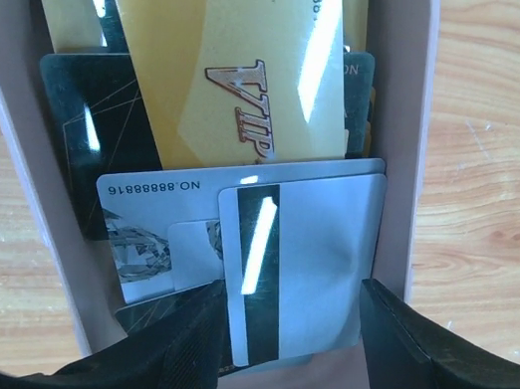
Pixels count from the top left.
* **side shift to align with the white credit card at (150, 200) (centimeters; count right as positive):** -4.1
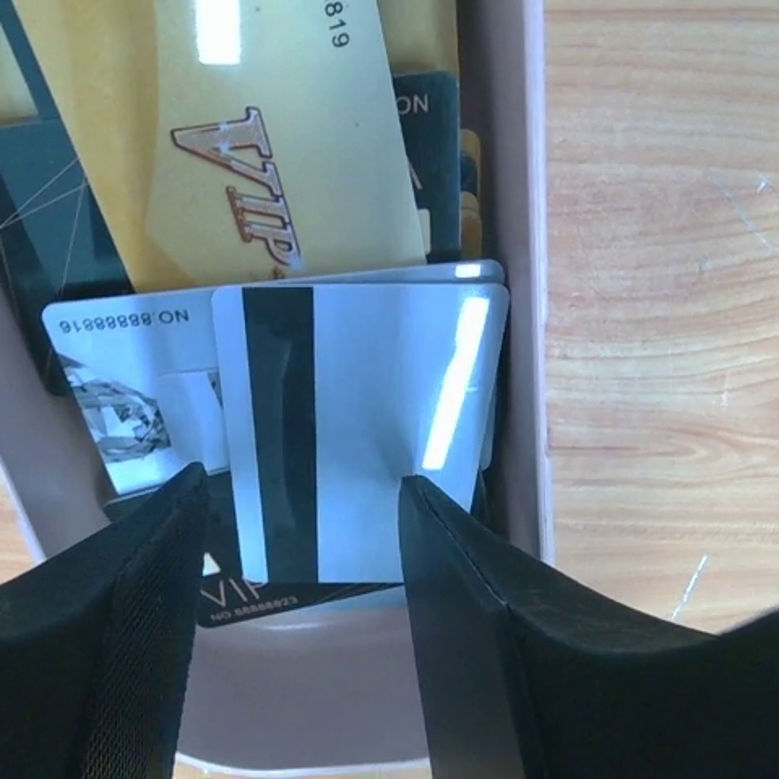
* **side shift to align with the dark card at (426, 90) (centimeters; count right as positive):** 1.9
